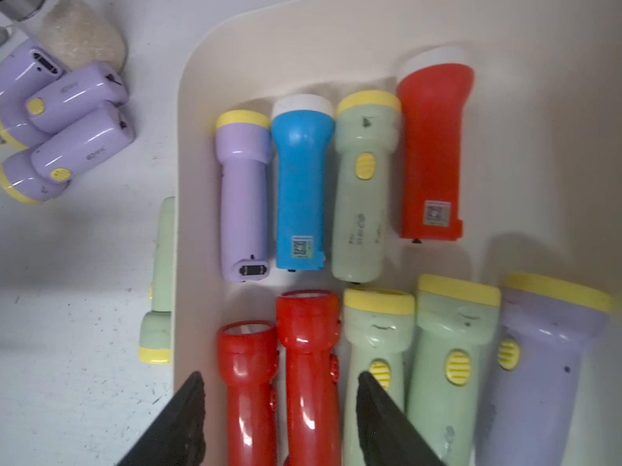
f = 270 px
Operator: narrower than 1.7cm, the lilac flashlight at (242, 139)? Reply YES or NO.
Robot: NO
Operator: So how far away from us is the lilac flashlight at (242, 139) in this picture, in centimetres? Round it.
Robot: 20
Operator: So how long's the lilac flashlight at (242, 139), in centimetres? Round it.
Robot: 12
